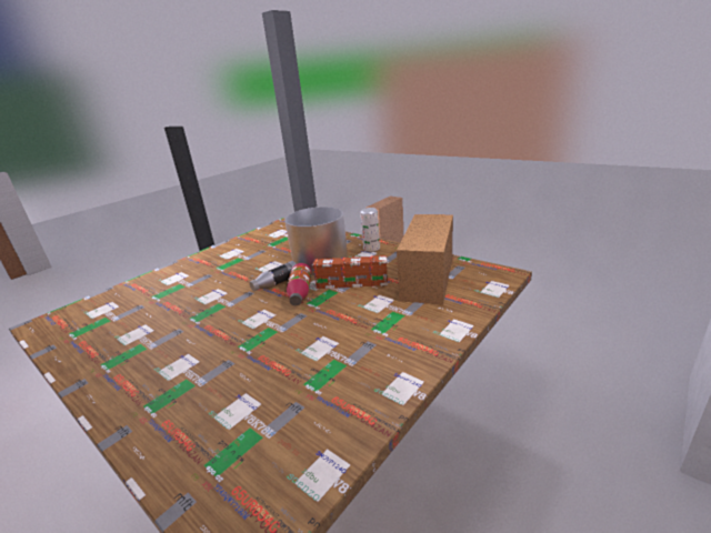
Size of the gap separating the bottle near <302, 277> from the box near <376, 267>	14 mm
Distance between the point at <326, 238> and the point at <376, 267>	173 mm
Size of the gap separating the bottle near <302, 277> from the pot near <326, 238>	27 mm
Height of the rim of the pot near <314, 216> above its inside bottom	146 mm
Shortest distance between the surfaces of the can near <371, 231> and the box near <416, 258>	133 mm
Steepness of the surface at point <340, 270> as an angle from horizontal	90°
